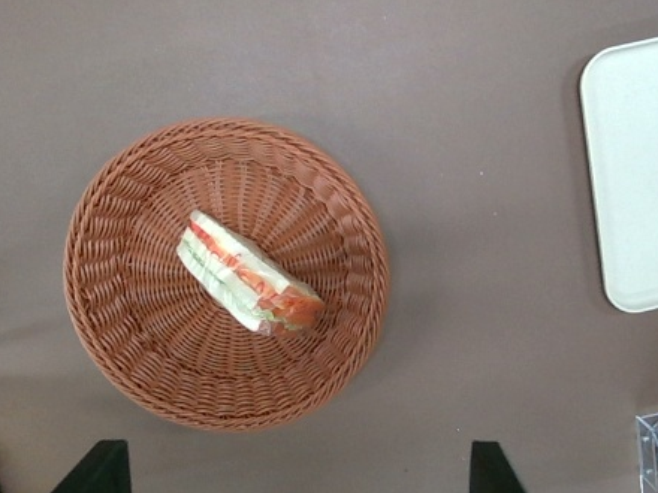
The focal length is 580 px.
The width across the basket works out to 294 millimetres.
